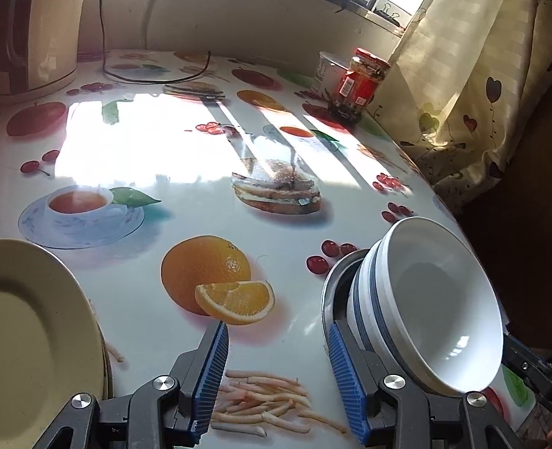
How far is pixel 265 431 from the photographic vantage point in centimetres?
13.4

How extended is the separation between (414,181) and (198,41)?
1.661ft

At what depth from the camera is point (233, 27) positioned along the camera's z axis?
0.501 m

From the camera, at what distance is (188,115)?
32.1 centimetres

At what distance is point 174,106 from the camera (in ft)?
1.076

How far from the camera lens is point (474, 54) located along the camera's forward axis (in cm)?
42.7

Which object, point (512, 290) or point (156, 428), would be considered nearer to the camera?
point (156, 428)

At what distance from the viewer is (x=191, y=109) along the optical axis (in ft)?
1.099

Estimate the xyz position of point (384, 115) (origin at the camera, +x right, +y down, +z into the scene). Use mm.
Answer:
(256, -264, 612)

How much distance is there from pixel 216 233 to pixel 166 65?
0.386 meters

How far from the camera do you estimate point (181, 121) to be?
0.308m

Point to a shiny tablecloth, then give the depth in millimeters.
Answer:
(165, 161), 254 millimeters

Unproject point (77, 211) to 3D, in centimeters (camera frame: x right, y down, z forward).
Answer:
(-15.5, -1.5, 18.5)

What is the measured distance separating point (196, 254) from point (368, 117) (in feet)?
1.667

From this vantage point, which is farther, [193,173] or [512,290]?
[512,290]

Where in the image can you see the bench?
[137, 165]

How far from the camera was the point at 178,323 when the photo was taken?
16.2cm

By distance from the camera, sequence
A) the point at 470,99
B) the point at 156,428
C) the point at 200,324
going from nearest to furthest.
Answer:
1. the point at 156,428
2. the point at 200,324
3. the point at 470,99

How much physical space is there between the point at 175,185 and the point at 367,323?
0.627 feet
